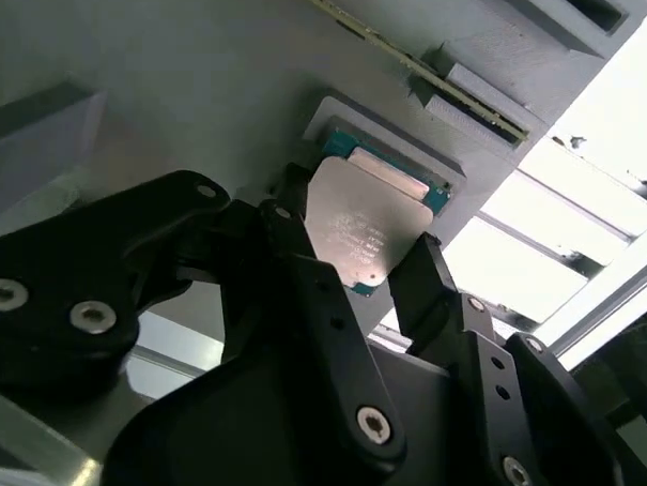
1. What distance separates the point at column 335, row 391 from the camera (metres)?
Approximately 0.064 metres
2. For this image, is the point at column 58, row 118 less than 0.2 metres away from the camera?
Yes
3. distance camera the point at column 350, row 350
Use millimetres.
Approximately 73 millimetres
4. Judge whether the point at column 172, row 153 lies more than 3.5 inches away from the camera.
Yes
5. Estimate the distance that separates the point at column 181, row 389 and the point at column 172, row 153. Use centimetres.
Approximately 11.6 centimetres
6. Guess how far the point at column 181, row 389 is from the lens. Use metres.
Approximately 0.065 metres
